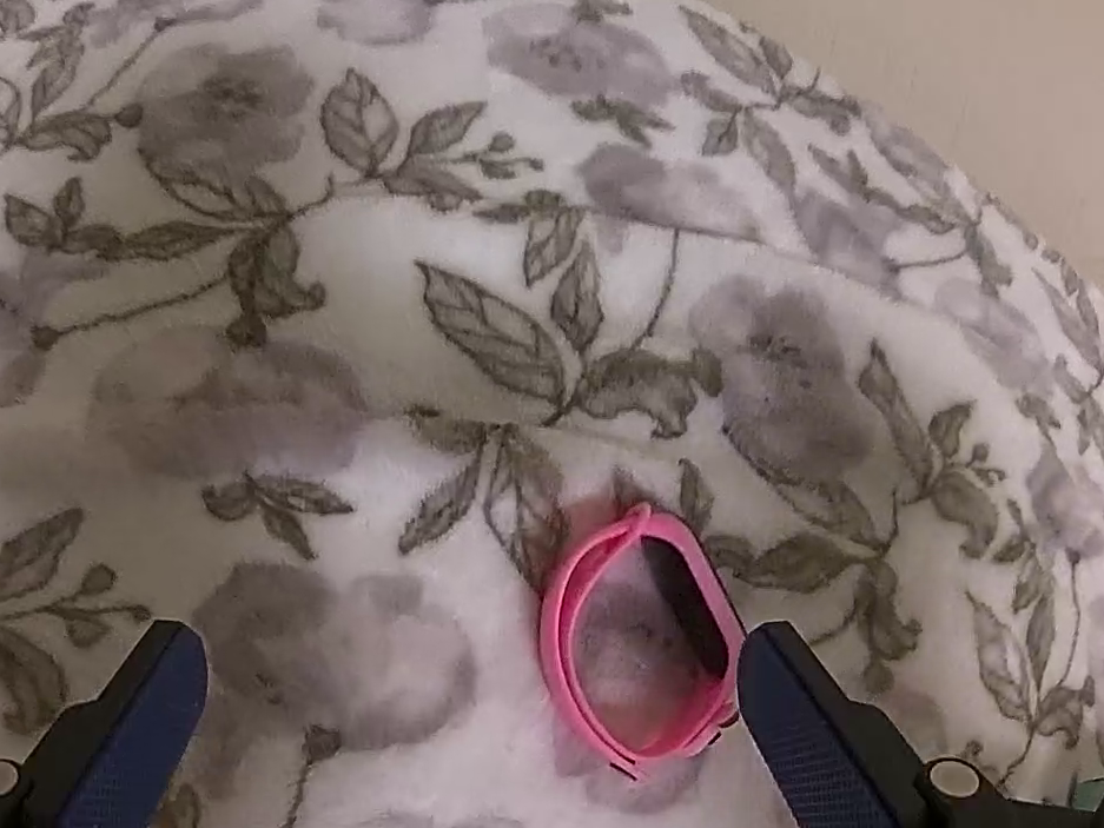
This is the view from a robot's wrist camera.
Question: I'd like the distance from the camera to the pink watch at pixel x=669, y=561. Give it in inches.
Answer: About 7.3 in from the camera.

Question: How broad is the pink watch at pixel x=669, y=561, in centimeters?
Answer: Around 4.9 cm across.

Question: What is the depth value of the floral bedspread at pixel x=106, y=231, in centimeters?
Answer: It's roughly 19.6 cm from the lens.

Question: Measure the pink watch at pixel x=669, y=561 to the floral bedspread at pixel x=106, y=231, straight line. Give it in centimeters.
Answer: Looks like 19.0 cm.

